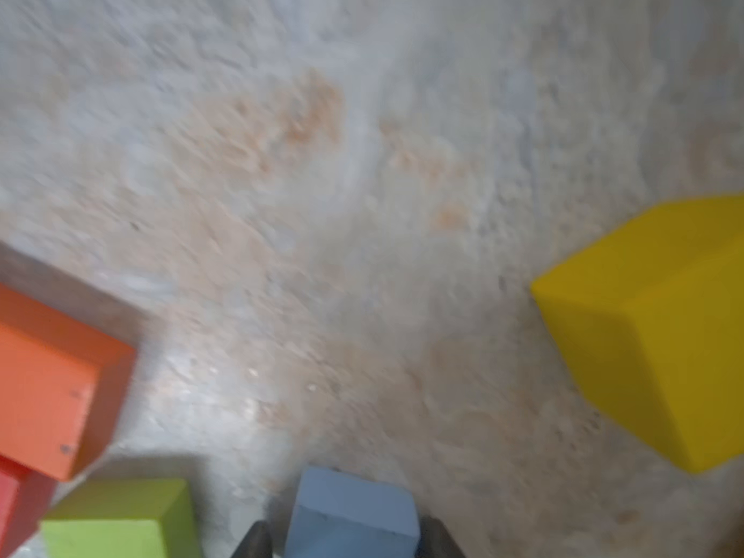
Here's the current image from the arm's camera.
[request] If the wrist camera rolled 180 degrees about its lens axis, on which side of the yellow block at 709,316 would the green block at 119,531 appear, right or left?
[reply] right
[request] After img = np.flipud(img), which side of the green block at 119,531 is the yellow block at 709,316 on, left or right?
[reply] right
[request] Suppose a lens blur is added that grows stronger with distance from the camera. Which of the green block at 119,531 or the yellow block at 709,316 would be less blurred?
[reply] the yellow block
